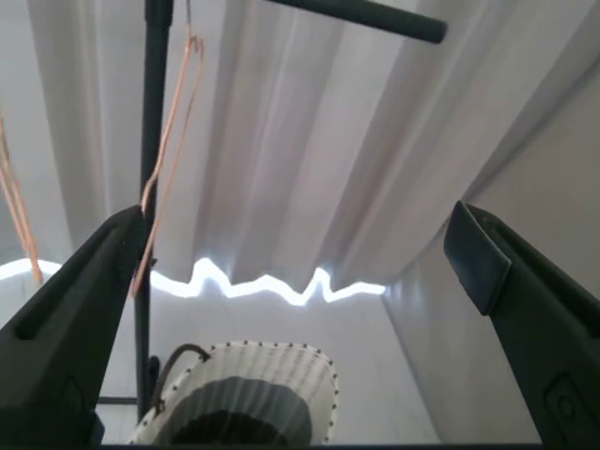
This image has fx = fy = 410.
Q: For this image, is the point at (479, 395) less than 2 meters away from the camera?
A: Yes.
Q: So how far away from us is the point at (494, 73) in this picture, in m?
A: Measured from the camera, the point at (494, 73) is 1.070 meters away.
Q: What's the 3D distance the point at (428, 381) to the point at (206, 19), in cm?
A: In the real scene, the point at (428, 381) and the point at (206, 19) are separated by 128.2 centimeters, point to point.
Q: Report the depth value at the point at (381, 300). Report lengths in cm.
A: The camera is separated from the point at (381, 300) by 164.2 centimeters.
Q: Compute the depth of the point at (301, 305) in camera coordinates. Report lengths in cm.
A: In this image, the depth of the point at (301, 305) is roughly 148.3 centimeters.
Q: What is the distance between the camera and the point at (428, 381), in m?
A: The point at (428, 381) appears at a camera distance of 1.396 meters.
